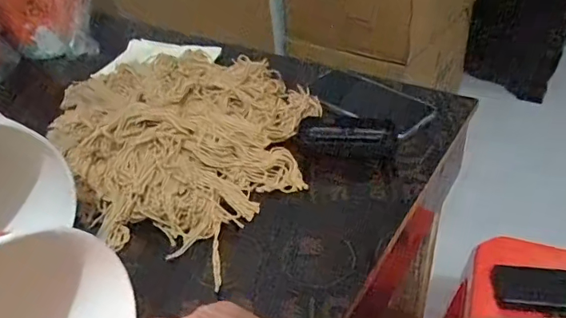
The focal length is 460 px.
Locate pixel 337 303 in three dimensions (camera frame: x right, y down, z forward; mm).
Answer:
(44, 117, 372)

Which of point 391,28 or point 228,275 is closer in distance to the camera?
point 228,275

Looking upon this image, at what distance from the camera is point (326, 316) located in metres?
0.366

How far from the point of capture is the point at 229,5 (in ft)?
2.407

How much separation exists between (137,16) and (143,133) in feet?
1.408

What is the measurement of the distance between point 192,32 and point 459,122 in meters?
0.487

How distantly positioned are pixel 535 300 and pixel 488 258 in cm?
9.4

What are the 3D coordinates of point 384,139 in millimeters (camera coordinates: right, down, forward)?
(114, -22, 516)

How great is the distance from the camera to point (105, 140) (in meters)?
0.492

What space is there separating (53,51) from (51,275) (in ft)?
1.816

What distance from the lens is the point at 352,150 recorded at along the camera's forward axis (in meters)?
0.508

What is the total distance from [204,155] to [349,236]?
16.9 cm

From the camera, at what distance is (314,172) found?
1.602 feet

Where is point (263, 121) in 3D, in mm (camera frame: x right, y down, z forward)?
(-22, -43, 523)

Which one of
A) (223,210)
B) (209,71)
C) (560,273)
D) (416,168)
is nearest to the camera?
(223,210)

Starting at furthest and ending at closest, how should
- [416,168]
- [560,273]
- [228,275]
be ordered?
[560,273] → [416,168] → [228,275]

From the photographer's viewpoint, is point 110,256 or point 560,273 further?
point 560,273

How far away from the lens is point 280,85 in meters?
0.606

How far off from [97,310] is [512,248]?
75.2cm

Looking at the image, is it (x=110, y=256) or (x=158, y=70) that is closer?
(x=110, y=256)

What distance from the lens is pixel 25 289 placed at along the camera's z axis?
0.264 meters

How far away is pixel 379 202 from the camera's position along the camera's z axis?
463 millimetres

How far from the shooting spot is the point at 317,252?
0.412 m
